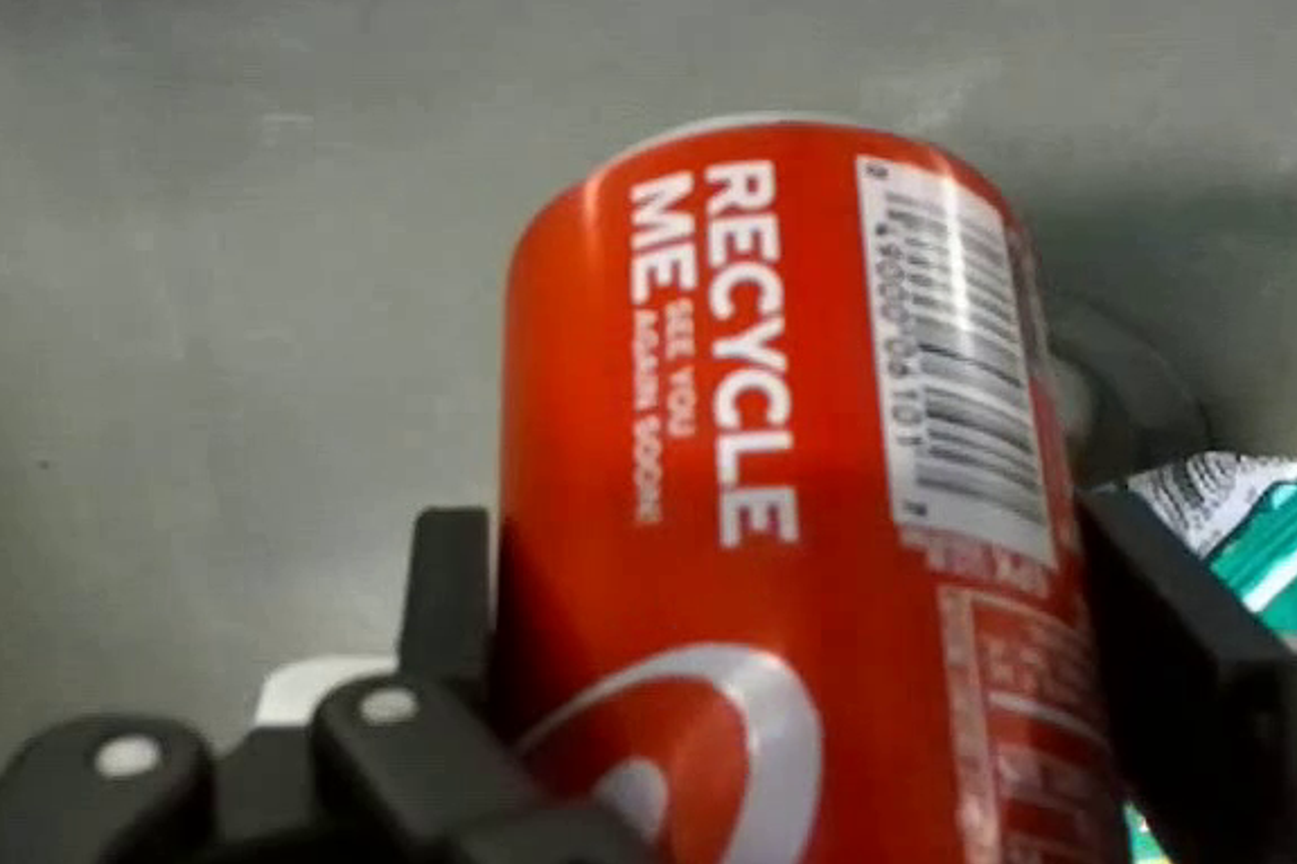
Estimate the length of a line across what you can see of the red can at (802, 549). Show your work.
Actual span ≈ 5.2 cm
Endpoints: (500, 598), (1070, 506)
Span in the image = √((1070 - 500)² + (598 - 506)²) = 577 px
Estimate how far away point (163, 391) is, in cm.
29.6
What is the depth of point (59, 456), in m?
0.300
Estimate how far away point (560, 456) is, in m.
0.151
